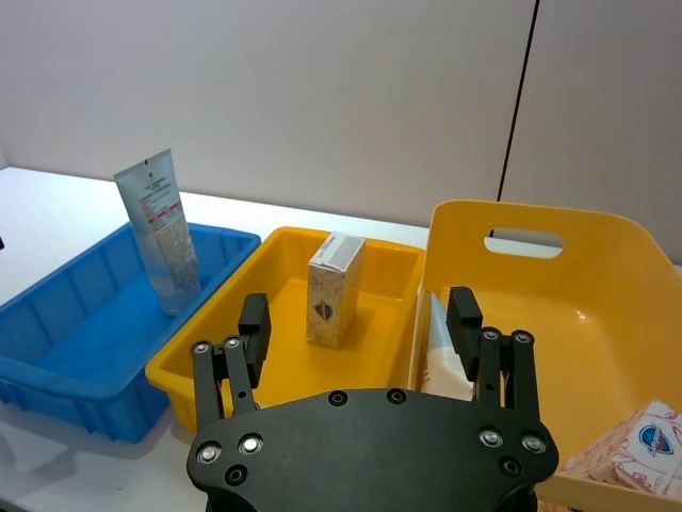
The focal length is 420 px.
Find the depth of the surface at column 80, row 344. Use centimeters. Roughly is fine. Digits only. 44
Depth check: which is nearer the camera, the surface at column 53, row 346 or the surface at column 394, row 466? surface at column 394, row 466
From the camera's point of view, which is nearer: the surface at column 496, row 415 or the surface at column 162, row 116? surface at column 496, row 415
So how far away from us is the surface at column 440, row 427 in this picture? Use centimeters. Roughly is fine. Digits only. 11
